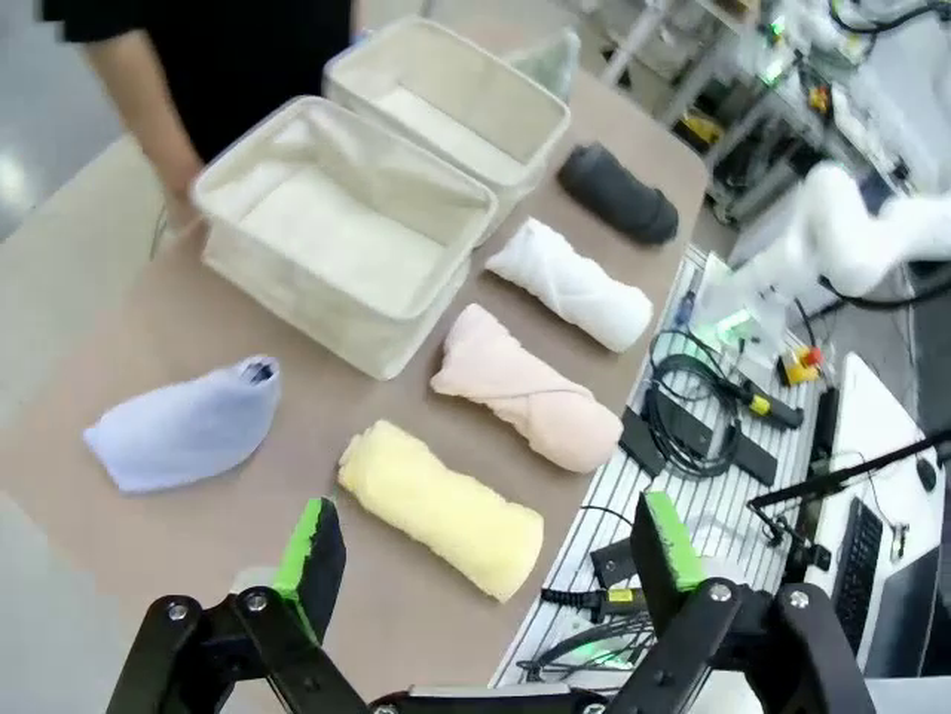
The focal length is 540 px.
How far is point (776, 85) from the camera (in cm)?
159.2
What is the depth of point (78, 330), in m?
1.26
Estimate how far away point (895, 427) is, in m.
1.06
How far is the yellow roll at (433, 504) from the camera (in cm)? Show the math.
True size ≈ 21.8 cm
Edges: (347, 450), (532, 566)
Size in the image = √((532 - 347)² + (566 - 450)²) = 218 px
Depth = focal length × true size / size in the image = 540 × 21.8 / 218 = 54.0 cm
